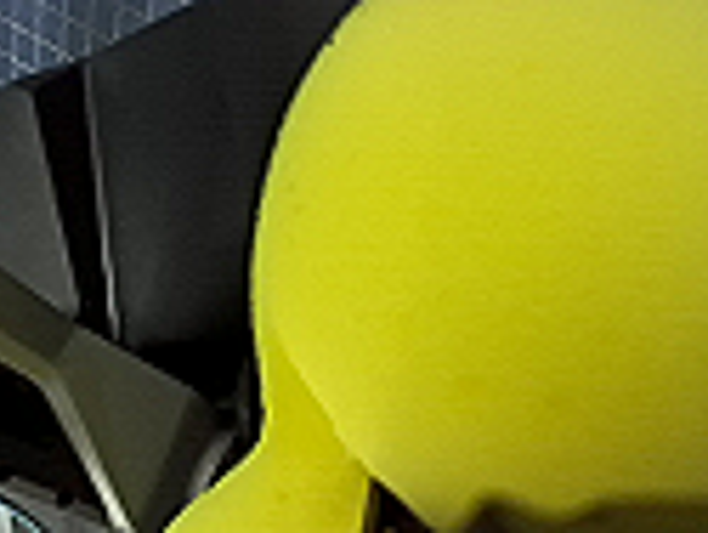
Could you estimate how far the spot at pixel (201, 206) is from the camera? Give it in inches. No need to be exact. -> 14 in.
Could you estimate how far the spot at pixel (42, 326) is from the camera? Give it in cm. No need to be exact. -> 22 cm.
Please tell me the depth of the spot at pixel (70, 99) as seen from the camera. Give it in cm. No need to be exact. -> 39 cm.
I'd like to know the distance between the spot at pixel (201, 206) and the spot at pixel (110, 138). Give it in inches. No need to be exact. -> 4 in.
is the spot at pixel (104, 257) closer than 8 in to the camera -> No.
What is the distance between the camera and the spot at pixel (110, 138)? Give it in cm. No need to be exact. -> 39 cm.
